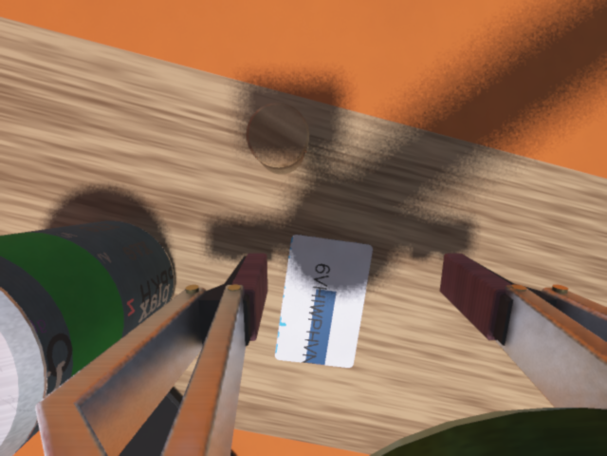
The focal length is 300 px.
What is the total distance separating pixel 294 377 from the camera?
207mm

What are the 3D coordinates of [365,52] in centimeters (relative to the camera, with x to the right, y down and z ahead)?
(3.8, -10.8, 18.6)

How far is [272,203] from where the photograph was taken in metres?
0.194

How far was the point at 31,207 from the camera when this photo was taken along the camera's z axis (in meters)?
0.188

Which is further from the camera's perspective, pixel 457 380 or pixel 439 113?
pixel 457 380

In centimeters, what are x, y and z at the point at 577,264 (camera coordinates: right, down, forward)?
(18.7, 2.5, 20.7)

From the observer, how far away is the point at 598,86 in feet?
0.638

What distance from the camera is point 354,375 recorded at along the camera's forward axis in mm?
209

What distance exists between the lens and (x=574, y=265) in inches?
8.13

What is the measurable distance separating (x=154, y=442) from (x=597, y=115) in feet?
1.184

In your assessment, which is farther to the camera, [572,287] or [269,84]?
[572,287]

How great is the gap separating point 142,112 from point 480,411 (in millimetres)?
303

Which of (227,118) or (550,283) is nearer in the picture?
(227,118)

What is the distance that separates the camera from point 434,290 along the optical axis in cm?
20.4

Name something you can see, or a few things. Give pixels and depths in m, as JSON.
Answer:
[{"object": "cylinder", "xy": [278, 137], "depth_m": 0.140}, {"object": "card", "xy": [322, 301], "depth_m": 0.201}, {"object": "can", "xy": [68, 309], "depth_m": 0.104}]

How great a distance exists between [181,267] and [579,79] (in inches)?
11.15

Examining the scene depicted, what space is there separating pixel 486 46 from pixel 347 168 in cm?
11.5

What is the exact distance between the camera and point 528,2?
187mm
